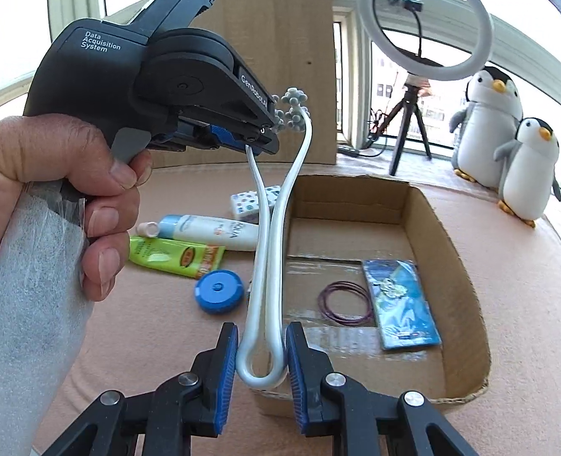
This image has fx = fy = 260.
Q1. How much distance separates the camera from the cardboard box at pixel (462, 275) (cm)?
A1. About 18.2 cm

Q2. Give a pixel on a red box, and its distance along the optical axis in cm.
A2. Not in this picture

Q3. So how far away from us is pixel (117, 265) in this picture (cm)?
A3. About 9.7 cm

